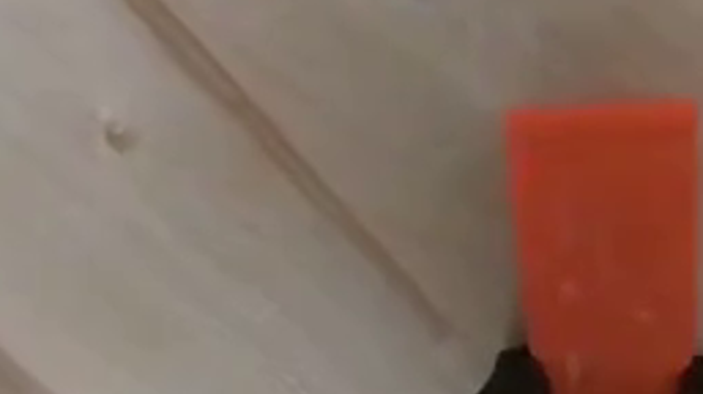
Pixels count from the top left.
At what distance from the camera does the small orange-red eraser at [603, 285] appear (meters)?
About 0.087 m
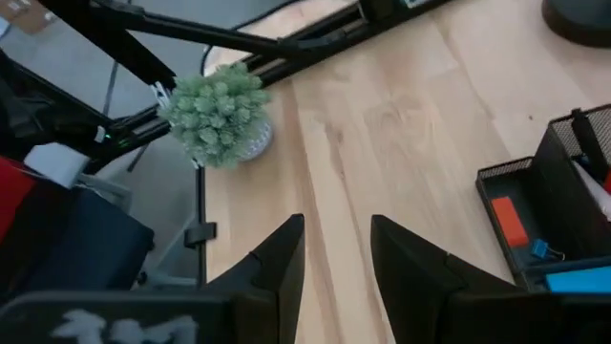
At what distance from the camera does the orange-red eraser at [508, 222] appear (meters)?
About 0.306 m
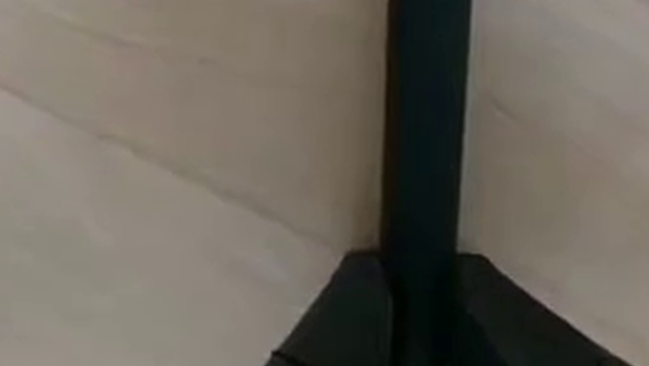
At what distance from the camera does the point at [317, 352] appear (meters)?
About 0.076 m
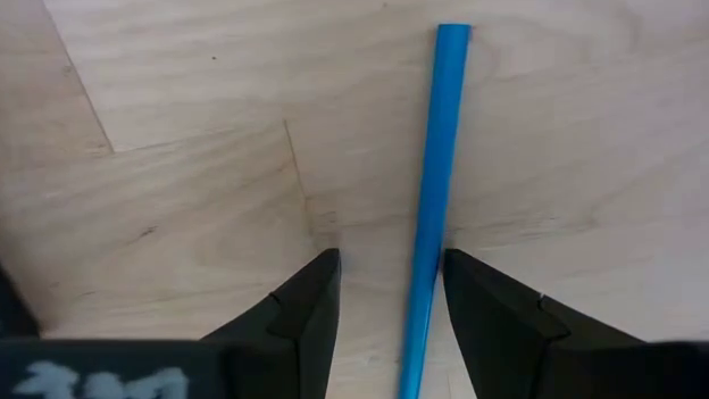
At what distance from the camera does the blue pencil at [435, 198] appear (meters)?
About 0.097 m
